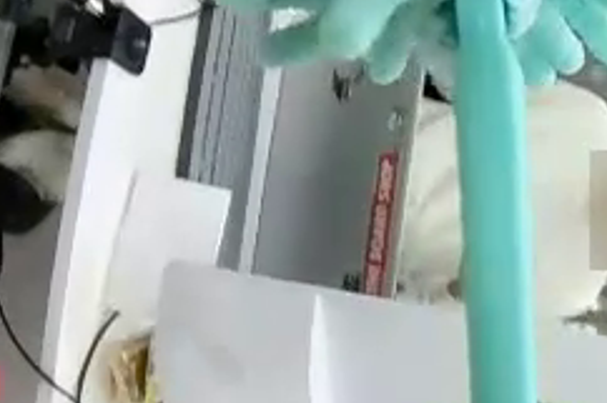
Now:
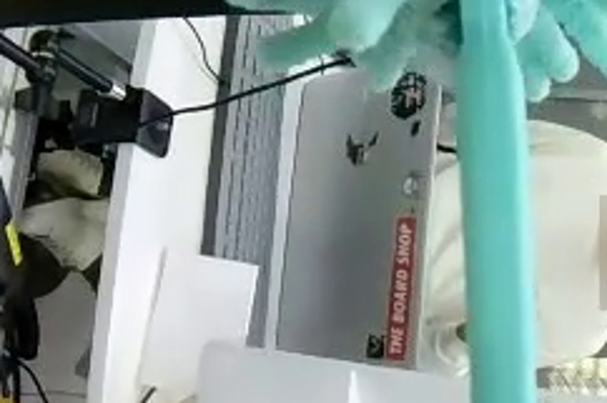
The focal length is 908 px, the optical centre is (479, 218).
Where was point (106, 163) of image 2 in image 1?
[80, 81]
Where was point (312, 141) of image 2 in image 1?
[296, 74]
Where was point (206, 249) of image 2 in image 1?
[181, 172]
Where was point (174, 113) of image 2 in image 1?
[152, 28]
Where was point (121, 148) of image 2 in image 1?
[95, 64]
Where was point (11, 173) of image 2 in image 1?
out of view
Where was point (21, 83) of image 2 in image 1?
out of view
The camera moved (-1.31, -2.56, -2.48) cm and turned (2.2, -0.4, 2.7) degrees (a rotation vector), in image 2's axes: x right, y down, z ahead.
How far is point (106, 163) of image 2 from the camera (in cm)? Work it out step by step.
Same point in image 1: (80, 81)
Lens distortion: too large to triangulate
Depth ~ 73.5 cm
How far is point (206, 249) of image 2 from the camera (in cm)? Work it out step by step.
Same point in image 1: (181, 172)
Lens distortion: too large to triangulate
Depth ~ 83.4 cm
